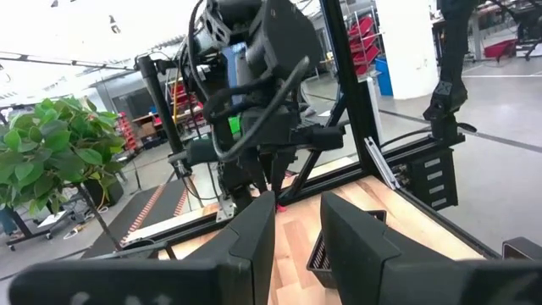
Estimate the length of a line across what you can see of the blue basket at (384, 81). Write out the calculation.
True size: about 62.6 cm
Edge pixels: (380, 59), (386, 94)
Size in the image = sqrt((386 - 380)^2 + (94 - 59)^2) = 36 px
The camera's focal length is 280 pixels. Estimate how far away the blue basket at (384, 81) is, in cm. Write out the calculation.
Distance from the camera = focal length * true size / size in the image = 280 * 62.6 / 36 = 486.9 cm
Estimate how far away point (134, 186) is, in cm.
473.4
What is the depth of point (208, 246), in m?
0.064
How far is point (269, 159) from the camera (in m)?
0.346
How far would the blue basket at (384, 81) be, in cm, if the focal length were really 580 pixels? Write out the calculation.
Distance from the camera = focal length * true size / size in the image = 580 * 62.6 / 36 = 1008.6 cm
